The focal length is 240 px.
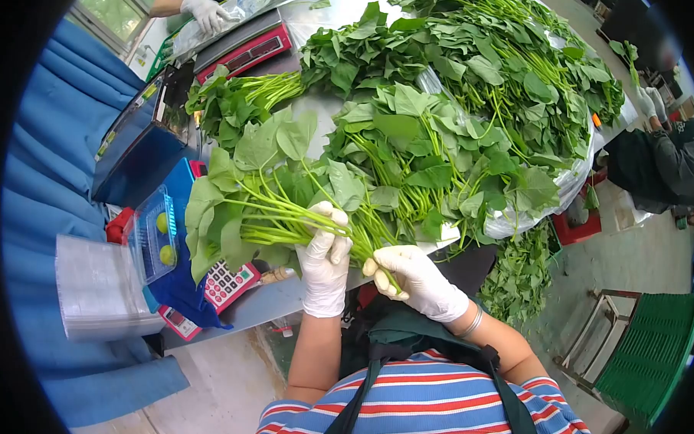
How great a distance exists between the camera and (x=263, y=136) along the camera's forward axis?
0.213 m

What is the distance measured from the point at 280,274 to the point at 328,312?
0.157 metres

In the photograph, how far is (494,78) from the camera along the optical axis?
0.340 m

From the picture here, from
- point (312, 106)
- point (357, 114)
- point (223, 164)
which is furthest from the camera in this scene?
point (312, 106)

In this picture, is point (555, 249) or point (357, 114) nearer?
point (357, 114)

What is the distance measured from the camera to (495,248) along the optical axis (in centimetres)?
39.5

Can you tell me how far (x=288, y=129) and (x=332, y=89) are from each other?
0.338 m

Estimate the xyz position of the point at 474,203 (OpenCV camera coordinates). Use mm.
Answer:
(216, -23, 359)

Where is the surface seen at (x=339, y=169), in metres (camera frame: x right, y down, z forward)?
(-0.011, -0.067, 0.333)

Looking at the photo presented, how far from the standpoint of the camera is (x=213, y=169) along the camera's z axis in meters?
0.176

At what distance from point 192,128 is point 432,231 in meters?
0.711

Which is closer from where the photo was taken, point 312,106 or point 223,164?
point 223,164

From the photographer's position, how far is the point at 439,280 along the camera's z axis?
25.9 centimetres

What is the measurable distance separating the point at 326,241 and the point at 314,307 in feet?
0.358

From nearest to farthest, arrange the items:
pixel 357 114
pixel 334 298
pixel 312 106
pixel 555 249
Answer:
1. pixel 334 298
2. pixel 357 114
3. pixel 312 106
4. pixel 555 249

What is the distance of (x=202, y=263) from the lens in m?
0.229

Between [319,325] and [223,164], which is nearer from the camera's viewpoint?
[223,164]

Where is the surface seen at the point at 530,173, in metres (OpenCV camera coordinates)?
(0.328, -0.081, 0.323)

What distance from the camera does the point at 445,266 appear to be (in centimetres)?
40.8

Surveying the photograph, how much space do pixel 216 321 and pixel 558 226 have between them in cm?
141.6

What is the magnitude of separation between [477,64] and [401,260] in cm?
40.7

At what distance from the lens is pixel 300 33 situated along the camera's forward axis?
0.571 meters

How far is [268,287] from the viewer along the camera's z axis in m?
0.430
